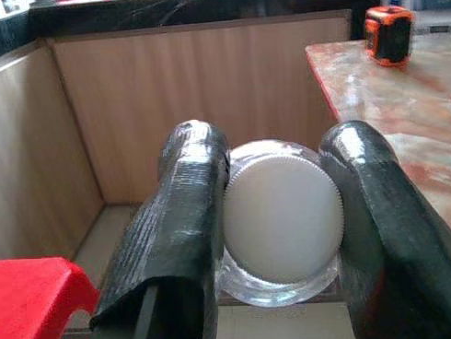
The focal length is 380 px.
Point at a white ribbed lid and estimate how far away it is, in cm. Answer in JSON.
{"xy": [283, 220], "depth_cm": 8.0}
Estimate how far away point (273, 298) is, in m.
0.096
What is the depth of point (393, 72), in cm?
62.8
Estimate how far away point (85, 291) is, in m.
0.736
